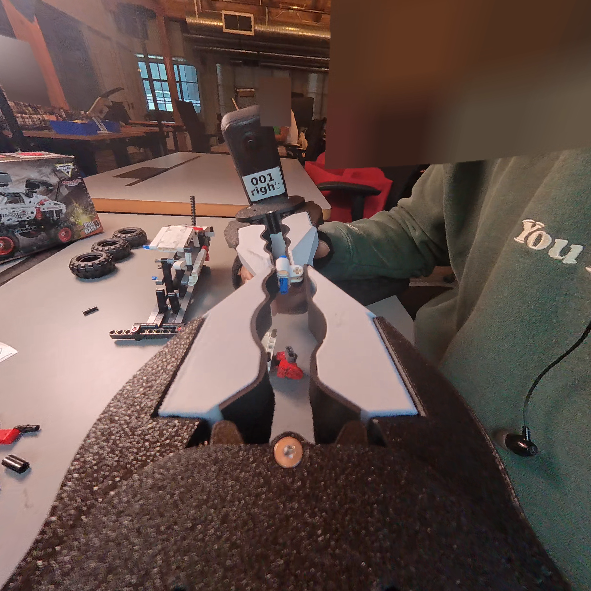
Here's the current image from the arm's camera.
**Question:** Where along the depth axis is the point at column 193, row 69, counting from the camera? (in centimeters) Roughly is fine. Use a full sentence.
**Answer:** Measured from the camera, the point at column 193, row 69 is 486 centimeters away.

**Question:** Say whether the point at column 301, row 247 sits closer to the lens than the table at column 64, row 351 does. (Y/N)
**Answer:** Y.

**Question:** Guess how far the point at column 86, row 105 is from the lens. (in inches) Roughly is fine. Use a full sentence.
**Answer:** From where the picture was taken, the point at column 86, row 105 is about 135 inches away.

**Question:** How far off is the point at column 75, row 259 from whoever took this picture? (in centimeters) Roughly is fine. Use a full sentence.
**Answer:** The camera sees the point at column 75, row 259 at a depth of 38 centimeters.

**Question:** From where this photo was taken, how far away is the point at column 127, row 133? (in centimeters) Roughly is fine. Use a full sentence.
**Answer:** From the viewpoint of this photo, the point at column 127, row 133 is 291 centimeters away.

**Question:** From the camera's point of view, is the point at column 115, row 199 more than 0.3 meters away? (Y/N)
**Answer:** Y.

